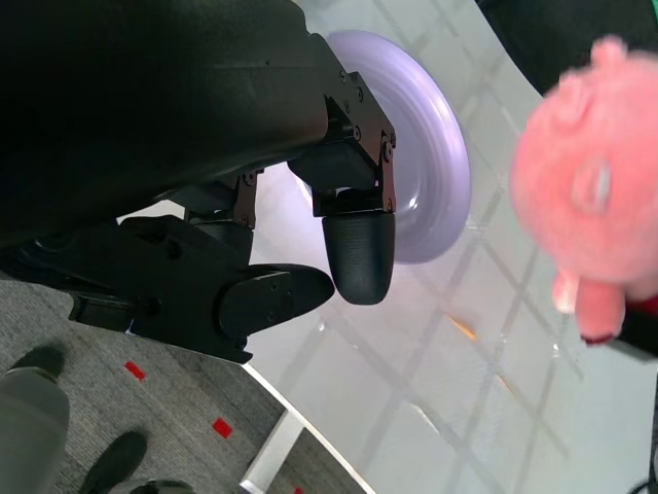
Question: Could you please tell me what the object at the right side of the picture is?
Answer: A pink plush toy

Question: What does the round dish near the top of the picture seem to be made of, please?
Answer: Plastic

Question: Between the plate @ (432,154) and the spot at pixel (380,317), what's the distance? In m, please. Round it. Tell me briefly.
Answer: Best guess: 0.15 m.

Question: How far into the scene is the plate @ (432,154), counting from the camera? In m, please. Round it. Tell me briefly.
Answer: 0.37 m.

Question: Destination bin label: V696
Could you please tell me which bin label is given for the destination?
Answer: V696

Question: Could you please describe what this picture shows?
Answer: A black robotic gripper is held above a pale table with a light purple round dish, while a pink plush toy is on the right and a grey floor with red marks is visible below.

